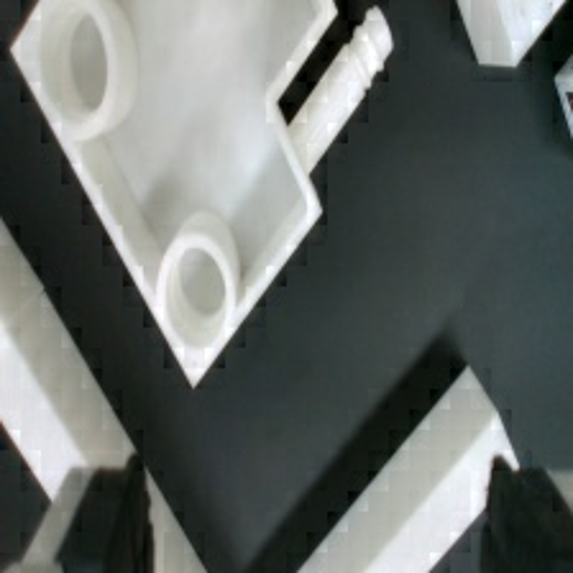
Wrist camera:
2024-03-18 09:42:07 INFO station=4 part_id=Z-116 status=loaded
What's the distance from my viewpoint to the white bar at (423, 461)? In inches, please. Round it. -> approximately 8in
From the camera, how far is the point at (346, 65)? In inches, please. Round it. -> approximately 7in
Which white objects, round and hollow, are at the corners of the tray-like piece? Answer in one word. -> rings
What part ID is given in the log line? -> Z-116
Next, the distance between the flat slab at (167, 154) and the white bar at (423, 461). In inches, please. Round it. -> approximately 6in
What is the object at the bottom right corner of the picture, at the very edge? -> a dark gripper finger
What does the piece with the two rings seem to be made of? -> It seems to be made of white plastic.
